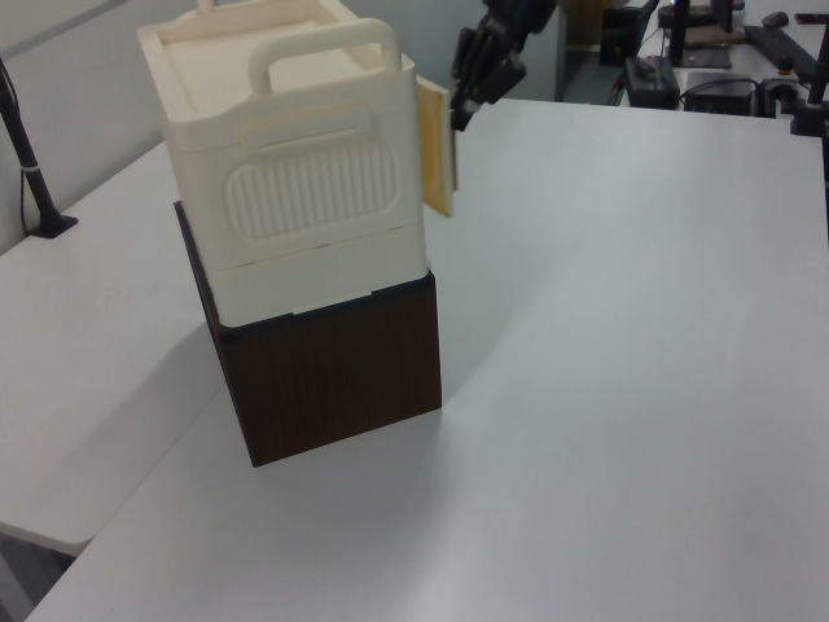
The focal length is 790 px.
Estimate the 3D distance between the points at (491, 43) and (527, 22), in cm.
4.3
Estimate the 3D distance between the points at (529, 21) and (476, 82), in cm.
8.3
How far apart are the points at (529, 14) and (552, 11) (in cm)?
3.3
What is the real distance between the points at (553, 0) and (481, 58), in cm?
9.3
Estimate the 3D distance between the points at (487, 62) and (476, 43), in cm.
3.3
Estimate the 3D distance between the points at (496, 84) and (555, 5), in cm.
10.1
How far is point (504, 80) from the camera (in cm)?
82.7
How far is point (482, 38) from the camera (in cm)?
85.5
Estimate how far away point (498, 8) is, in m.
0.812
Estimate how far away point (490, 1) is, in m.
0.817
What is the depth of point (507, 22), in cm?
82.5
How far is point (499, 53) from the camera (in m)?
0.829
